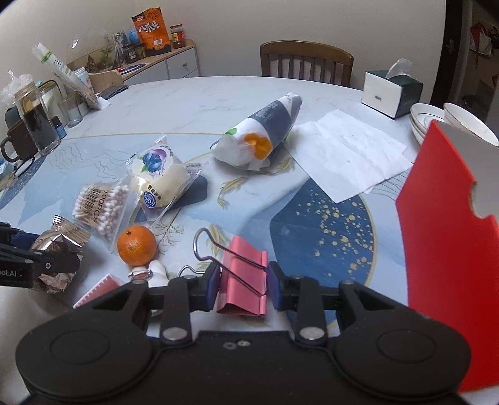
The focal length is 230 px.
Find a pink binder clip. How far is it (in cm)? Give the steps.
Pixel: (243, 279)
Edge pixels: (228, 314), (230, 242)
Span in pixels = sqrt((230 - 228)^2 + (314 - 242)^2) = 72 px
Real span ≈ 4.5 cm
Depth = focal length * real span / span in pixels = 230 * 4.5 / 72 = 14.4 cm
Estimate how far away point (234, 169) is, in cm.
27.6
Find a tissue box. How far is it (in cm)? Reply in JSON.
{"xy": [392, 96], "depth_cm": 33.3}
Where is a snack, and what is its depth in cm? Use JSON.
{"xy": [149, 24], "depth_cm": 76.1}
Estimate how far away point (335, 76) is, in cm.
90.9
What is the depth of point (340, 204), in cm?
22.9
